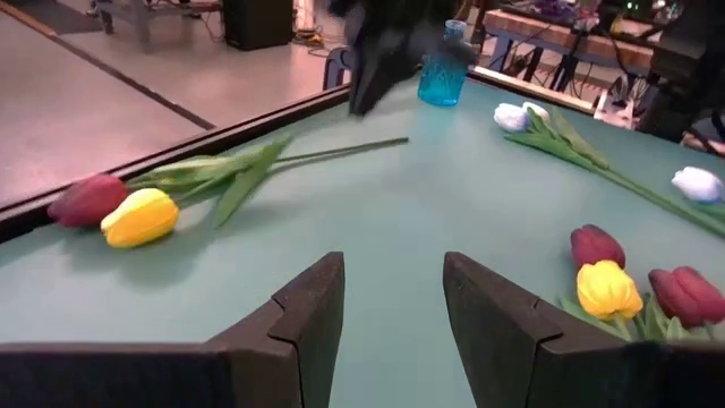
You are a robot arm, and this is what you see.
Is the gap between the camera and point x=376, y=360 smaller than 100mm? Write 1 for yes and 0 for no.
0
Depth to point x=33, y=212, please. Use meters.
It's 0.243m away.
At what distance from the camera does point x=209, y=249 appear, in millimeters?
Roughly 255mm from the viewpoint.
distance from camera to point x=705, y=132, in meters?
Estimated at 0.490m.
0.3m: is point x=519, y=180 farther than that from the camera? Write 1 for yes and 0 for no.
1
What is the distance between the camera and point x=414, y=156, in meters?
0.399m, roughly.
